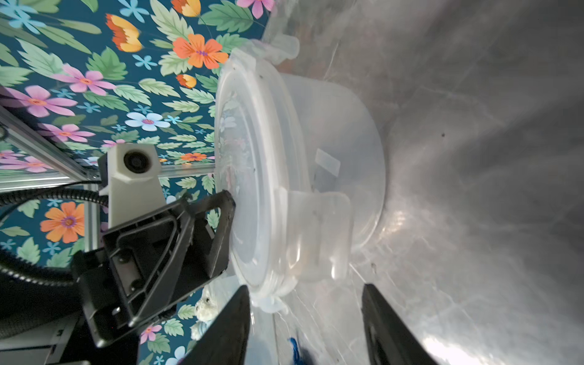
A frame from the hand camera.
please estimate depth for pixel (265,194)
Round it. 10 centimetres
How far does pixel (374,315) sit from pixel (236,301)? Round it. 5 centimetres
depth from camera for pixel (374,315)
Round it. 7 centimetres
Given pixel (236,301) and pixel (384,141), return the one closer to the camera. Pixel (236,301)
